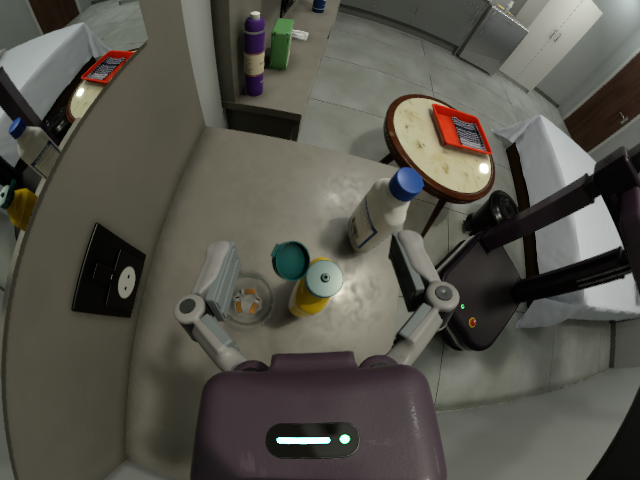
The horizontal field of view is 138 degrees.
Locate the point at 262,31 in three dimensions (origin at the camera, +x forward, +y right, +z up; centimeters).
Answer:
(45.2, -12.7, 46.2)

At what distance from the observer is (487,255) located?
46.36 inches

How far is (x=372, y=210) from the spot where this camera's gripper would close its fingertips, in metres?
0.284

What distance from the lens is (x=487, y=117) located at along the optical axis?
2.021 meters

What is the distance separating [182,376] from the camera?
1.240ft

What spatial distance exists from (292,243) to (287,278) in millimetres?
37

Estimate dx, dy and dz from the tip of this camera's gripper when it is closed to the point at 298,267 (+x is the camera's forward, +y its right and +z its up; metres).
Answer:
(0.161, -0.020, -0.026)

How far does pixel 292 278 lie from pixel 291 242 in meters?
0.038

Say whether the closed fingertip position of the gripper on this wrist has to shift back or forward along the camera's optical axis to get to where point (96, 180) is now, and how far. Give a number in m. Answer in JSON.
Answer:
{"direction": "forward", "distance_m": 0.112}

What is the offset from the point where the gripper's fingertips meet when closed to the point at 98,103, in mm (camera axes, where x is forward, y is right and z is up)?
(73, -242, 155)

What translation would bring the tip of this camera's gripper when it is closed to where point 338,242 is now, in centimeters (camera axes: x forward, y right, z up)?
(38.5, 3.8, -0.1)

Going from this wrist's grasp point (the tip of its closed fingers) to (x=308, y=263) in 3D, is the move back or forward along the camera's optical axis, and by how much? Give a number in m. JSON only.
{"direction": "forward", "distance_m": 0.159}

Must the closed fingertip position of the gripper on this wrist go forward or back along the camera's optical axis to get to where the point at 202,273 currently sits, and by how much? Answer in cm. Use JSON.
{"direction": "back", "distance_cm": 2.1}

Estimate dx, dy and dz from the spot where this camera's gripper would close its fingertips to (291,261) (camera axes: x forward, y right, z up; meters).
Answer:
(0.156, -0.027, -0.019)

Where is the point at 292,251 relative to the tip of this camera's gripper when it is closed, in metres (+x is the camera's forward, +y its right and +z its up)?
(0.157, -0.026, -0.009)

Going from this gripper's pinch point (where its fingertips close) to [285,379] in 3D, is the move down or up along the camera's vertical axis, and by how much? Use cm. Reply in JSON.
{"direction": "down", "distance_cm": 2.9}

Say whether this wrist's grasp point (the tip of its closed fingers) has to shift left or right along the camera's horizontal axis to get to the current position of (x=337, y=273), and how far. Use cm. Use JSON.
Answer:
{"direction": "right", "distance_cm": 2.2}

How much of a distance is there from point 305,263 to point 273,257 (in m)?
0.039

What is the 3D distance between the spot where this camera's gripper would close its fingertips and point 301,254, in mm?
165

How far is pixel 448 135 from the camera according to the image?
1099 mm
